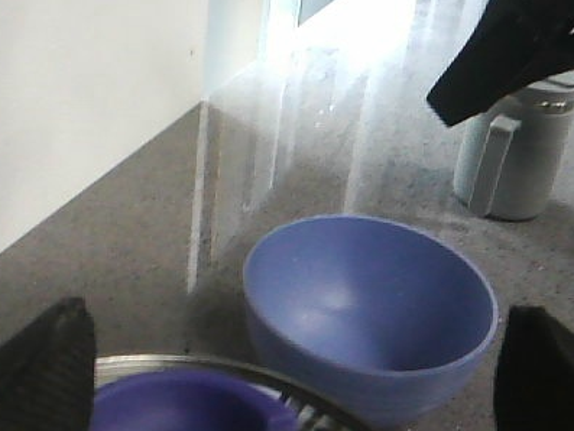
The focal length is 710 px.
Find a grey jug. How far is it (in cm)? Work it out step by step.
Position in the image: (516, 149)
Edge pixels: (468, 129), (560, 158)
Span in pixels = sqrt((560 - 468)^2 + (158 - 129)^2) = 96 px
Physical span: about 8.1 cm
Distance = focal length * physical span / span in pixels = 710 * 8.1 / 96 = 59.9 cm
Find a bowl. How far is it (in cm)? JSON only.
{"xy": [367, 301], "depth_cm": 46.8}
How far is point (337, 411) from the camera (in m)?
0.373
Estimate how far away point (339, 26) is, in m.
1.104
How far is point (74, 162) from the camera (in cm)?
56.2
